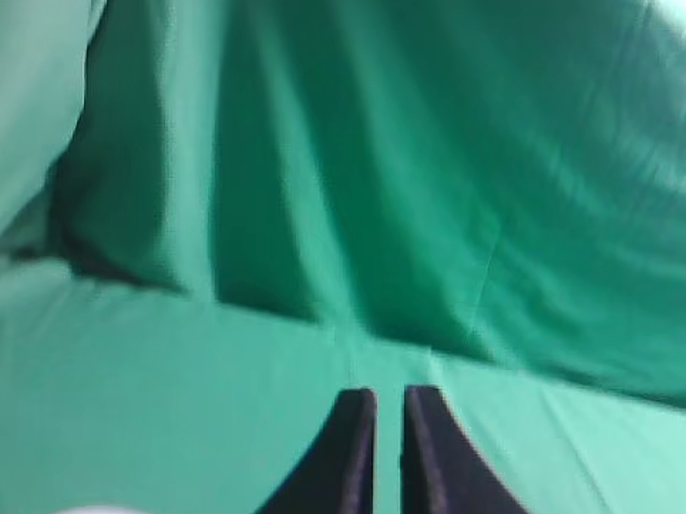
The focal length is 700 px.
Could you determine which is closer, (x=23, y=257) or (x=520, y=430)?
(x=520, y=430)

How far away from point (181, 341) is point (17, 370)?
5.81 inches

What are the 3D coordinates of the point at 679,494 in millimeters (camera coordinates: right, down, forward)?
(312, 220, 638)

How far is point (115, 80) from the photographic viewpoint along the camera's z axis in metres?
0.68

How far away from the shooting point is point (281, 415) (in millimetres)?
590

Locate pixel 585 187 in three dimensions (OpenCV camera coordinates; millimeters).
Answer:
(266, -77, 756)

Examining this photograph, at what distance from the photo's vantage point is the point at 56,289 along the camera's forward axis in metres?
0.70

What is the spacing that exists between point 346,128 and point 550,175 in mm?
227

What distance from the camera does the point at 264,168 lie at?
741mm

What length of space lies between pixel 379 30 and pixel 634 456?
1.616ft

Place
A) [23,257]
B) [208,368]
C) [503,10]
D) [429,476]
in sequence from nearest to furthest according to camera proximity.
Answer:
[429,476] < [208,368] < [503,10] < [23,257]

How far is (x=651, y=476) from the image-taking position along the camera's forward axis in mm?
656

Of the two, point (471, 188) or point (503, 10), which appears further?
point (471, 188)

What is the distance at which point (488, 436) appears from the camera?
0.65m

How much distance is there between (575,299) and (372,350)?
257 mm

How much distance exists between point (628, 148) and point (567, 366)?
10.77 inches

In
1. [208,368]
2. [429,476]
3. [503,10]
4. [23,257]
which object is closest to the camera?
[429,476]

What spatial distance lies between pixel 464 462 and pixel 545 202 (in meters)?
0.71

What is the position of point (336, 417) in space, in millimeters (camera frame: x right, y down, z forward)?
(-1, 24, 103)

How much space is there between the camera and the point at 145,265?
0.74 m

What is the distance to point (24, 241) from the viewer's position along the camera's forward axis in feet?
2.41

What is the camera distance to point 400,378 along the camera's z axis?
71.1 centimetres

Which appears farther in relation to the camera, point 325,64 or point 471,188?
point 471,188
